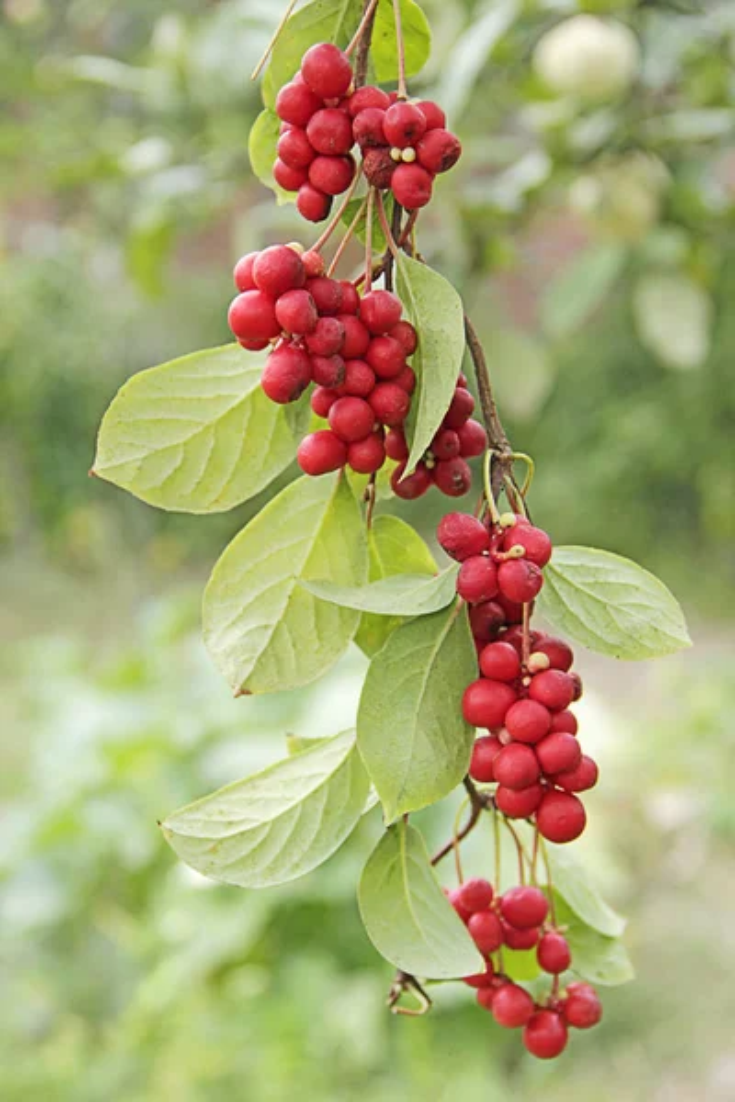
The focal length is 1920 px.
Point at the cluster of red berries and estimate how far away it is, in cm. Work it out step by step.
Pixel: (519, 678)
Endpoints: (478, 520), (552, 840)
Size in the image = √((552 − 478)² + (840 − 520)²) = 328 px
Physical size ≈ 6.6 cm
Depth = focal length × physical size / size in the image = 1920 × 6.6 / 328 = 38.6 cm
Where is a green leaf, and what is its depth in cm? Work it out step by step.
Pixel: (272, 594)
Endpoints: (237, 693), (333, 476)
Size in the image = √((333 − 237)² + (693 − 476)²) = 237 px
Physical size ≈ 5.1 cm
Depth = focal length × physical size / size in the image = 1920 × 5.1 / 237 = 41.3 cm
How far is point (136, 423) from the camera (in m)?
0.40
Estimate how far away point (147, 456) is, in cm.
39.9
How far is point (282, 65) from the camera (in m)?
0.43
